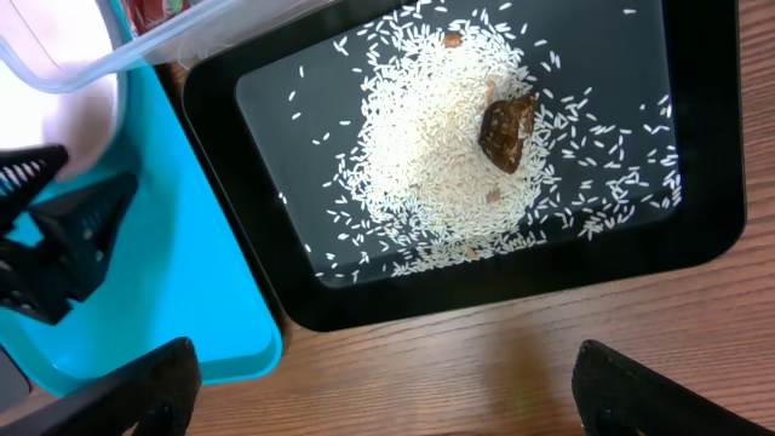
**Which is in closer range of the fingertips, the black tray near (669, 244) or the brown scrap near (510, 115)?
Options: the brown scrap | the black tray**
the brown scrap

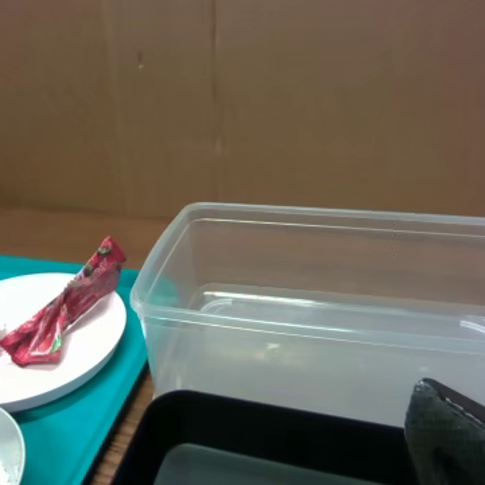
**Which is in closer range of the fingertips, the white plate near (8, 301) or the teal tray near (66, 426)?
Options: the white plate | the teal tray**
the teal tray

